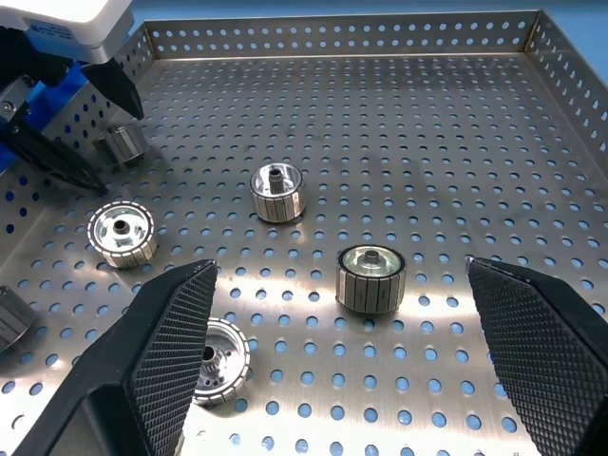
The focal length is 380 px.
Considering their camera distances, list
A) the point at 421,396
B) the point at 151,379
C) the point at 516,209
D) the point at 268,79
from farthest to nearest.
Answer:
1. the point at 268,79
2. the point at 516,209
3. the point at 421,396
4. the point at 151,379

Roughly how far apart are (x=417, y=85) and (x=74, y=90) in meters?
0.34

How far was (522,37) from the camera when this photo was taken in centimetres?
42.3

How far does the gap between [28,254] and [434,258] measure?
28.6 cm

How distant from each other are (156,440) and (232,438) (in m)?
0.14

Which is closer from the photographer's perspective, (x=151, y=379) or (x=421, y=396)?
(x=151, y=379)

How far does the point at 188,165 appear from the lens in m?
0.33

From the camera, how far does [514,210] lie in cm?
27.4

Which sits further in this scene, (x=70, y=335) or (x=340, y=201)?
(x=340, y=201)

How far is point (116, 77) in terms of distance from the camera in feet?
1.08

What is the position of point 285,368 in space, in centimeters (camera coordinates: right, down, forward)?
(-0.7, 7.6, 20.5)

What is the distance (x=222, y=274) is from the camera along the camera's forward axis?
25.1 centimetres

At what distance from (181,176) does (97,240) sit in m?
0.10

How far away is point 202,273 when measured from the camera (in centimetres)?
9.2

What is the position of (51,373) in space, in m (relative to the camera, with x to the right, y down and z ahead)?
(-0.139, 0.082, 0.210)

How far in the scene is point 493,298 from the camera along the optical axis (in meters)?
0.09

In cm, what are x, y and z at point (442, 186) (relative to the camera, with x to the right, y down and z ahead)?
(11.3, -3.3, 29.6)

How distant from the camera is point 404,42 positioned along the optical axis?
17.15 inches

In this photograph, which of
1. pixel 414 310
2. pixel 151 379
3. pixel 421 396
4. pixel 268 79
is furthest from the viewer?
pixel 268 79

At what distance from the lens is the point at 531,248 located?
251 millimetres

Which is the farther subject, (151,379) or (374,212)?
(374,212)

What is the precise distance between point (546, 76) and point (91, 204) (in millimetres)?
455

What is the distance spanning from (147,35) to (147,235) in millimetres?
320
